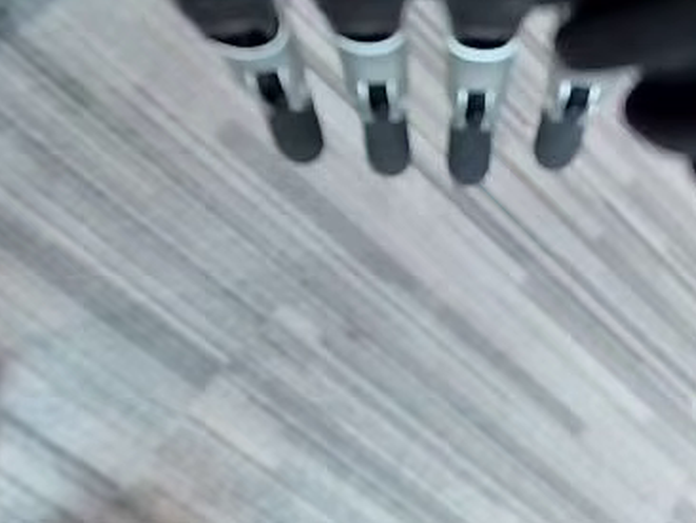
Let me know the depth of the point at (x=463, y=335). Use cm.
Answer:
Approximately 66.7 cm.
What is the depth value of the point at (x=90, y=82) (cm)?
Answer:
That's 62.8 cm.
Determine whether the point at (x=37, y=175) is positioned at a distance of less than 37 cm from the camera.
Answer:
No
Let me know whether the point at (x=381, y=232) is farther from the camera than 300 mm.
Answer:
Yes
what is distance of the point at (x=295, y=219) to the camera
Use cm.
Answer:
Maybe 64.9 cm.
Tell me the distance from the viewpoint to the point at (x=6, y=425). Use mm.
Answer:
The point at (x=6, y=425) sits about 569 mm away.
